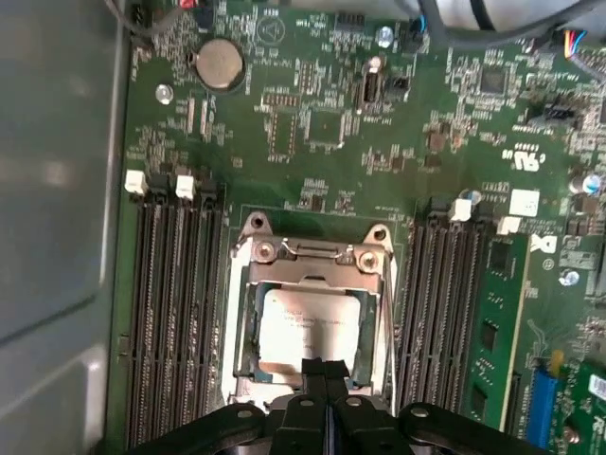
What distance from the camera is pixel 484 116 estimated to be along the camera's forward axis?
173 millimetres

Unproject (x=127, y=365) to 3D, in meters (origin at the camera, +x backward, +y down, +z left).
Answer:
(-0.175, 0.063, 0.083)

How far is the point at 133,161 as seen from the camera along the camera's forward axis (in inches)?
6.67

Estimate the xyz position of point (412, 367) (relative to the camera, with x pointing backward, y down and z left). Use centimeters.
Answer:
(-17.8, 6.4, -5.2)

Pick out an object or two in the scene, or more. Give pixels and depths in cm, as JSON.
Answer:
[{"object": "cpu", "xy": [308, 327], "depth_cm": 16.9}, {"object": "motherboard", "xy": [312, 142], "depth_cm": 17.1}]

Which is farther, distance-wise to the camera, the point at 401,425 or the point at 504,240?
the point at 504,240

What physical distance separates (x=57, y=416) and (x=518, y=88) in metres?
0.24

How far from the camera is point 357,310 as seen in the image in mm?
169

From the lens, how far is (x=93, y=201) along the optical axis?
153mm

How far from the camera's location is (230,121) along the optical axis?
0.17m

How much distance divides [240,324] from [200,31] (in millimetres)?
134

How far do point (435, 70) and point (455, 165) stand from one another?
0.146 feet

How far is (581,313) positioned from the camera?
18.0cm

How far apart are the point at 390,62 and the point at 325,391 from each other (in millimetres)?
142

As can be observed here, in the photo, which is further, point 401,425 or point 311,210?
point 311,210

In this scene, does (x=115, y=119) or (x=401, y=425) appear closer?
(x=401, y=425)

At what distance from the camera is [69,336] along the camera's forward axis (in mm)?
145

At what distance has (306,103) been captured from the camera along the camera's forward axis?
17.0 centimetres
